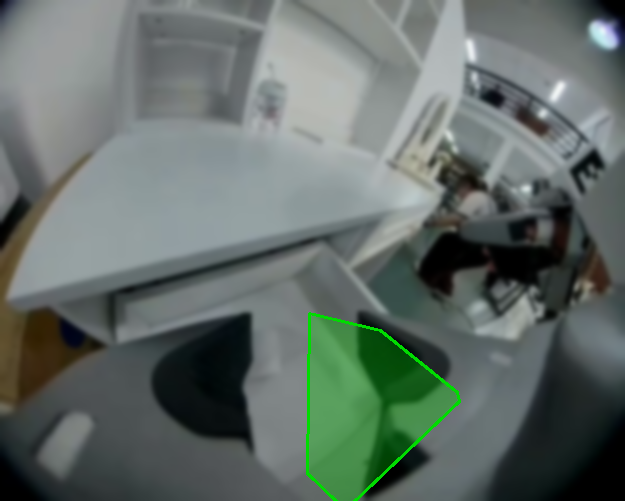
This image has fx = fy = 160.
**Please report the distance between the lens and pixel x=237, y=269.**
8.8 inches.

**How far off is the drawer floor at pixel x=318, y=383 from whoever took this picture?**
8.6 inches.

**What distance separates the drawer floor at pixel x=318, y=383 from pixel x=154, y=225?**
11.1 inches.

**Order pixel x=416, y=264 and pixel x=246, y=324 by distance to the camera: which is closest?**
Pixel x=246, y=324.

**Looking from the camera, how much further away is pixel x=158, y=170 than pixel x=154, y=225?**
1.5 inches.

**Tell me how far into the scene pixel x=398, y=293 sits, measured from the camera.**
47.7 inches.

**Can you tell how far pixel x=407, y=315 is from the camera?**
42.9 inches.

